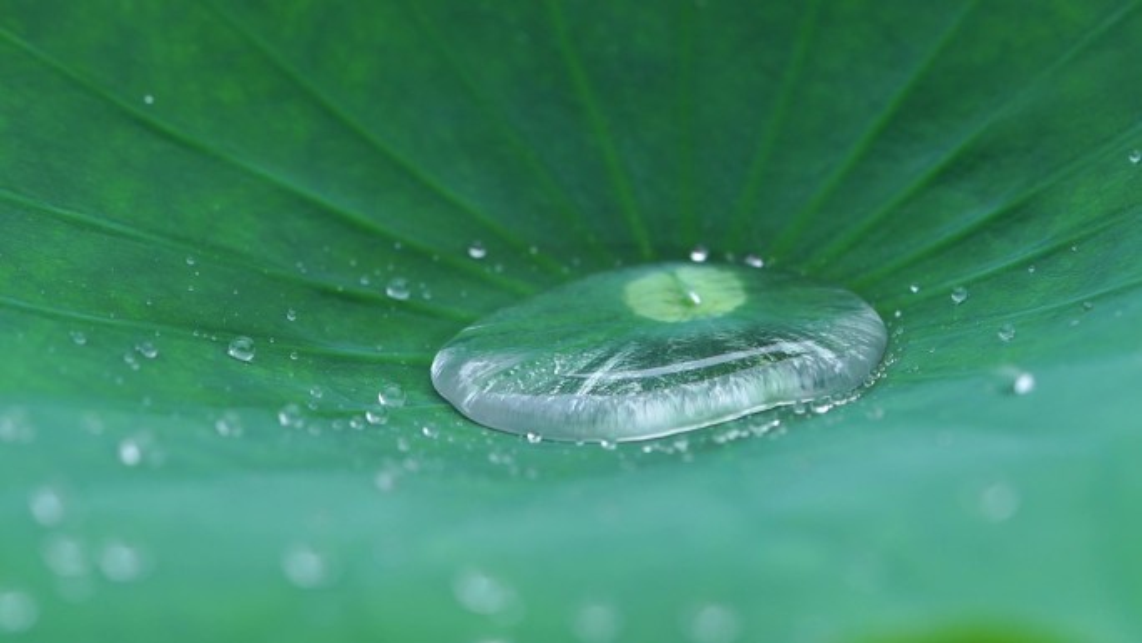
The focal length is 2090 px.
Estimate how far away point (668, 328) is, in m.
0.25
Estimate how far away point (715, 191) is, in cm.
28.8
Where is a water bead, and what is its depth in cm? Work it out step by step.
Pixel: (656, 351)
Endpoints: (433, 378), (884, 328)
Span in the image = sqrt((884 - 433)^2 + (378 - 328)^2) = 454 px
Real span: about 5.3 cm
Distance = focal length * real span / span in the image = 2090 * 5.3 / 454 = 24.4 cm
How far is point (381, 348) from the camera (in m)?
0.26
